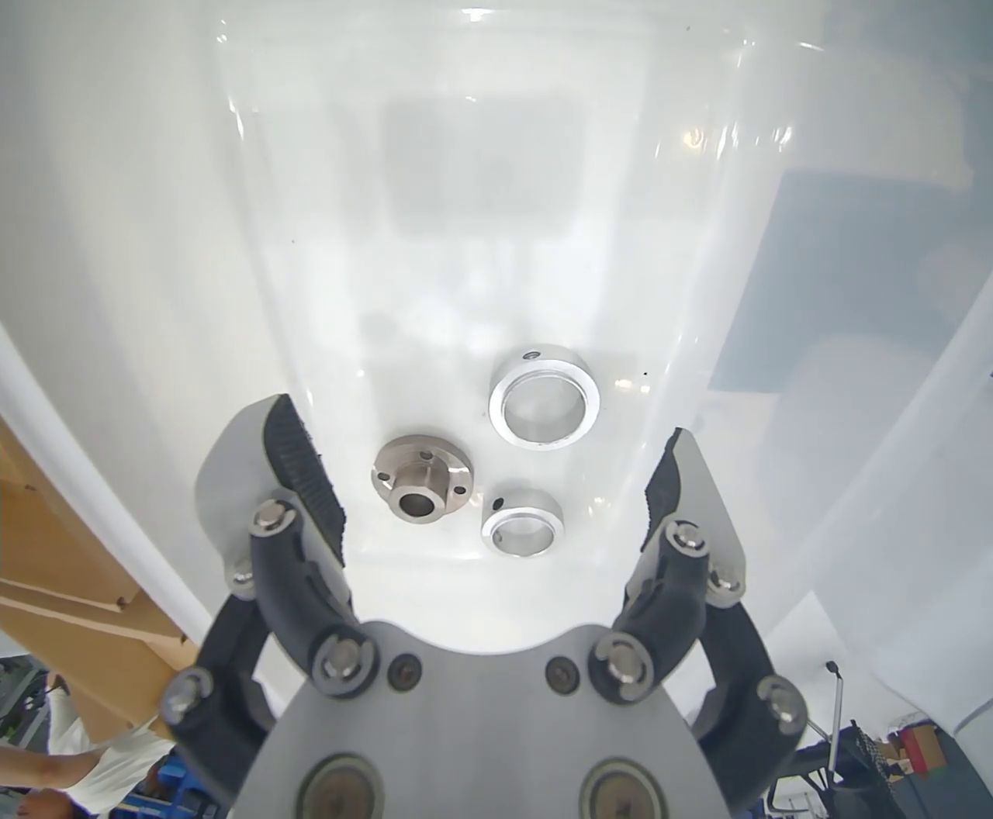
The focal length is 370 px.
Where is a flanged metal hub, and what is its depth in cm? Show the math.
Pixel: (420, 482)
Edge pixels: (397, 437), (448, 514)
Size in pixels = √((448 − 397)² + (514 − 437)²) = 92 px
Actual size ≈ 4.7 cm
Depth = focal length × actual size / size in pixels = 370 × 4.7 / 92 = 18.9 cm
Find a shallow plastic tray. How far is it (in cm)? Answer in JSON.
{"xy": [733, 233], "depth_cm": 13.3}
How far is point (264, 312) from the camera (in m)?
0.161
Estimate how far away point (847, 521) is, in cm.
18.8
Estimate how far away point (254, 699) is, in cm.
6.8
